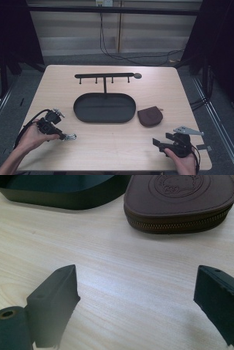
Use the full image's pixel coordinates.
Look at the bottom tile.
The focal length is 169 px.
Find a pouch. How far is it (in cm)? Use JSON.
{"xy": [183, 198], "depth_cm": 15.9}
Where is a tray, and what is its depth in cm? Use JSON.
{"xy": [62, 197], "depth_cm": 22.3}
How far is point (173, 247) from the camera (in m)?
0.165
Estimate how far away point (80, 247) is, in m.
0.197
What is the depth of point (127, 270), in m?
0.165
